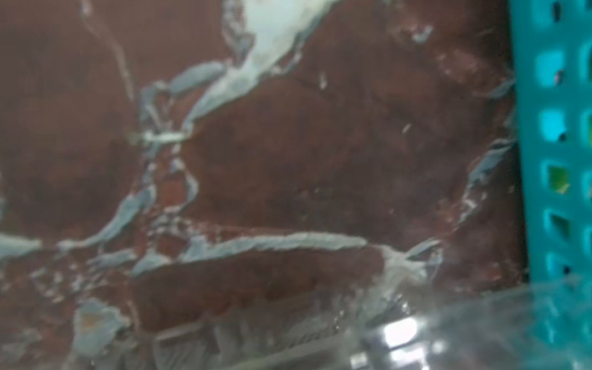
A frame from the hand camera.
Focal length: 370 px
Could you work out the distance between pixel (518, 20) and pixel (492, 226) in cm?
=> Around 4.8cm.
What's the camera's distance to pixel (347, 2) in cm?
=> Around 8.5cm.
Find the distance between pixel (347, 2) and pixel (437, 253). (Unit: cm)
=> Around 6.1cm.
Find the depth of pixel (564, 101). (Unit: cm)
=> Around 7.6cm.
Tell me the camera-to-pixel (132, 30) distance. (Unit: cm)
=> Around 7.9cm.
